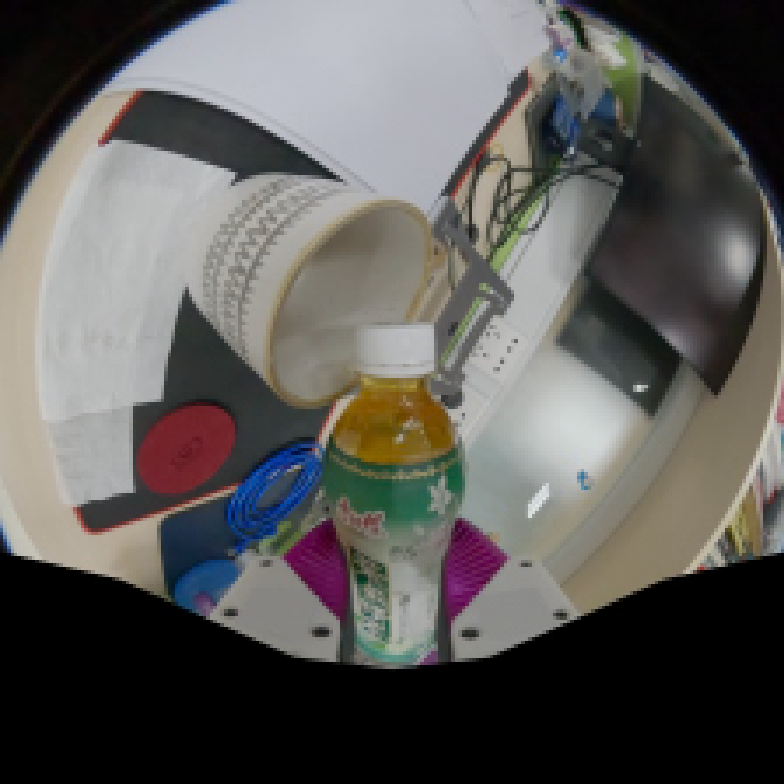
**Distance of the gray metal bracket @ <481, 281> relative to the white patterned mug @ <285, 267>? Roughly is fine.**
approx. 12 inches

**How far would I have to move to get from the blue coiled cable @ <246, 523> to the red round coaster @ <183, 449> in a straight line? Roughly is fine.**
approx. 7 inches

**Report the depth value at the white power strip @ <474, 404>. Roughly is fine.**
approx. 19 inches

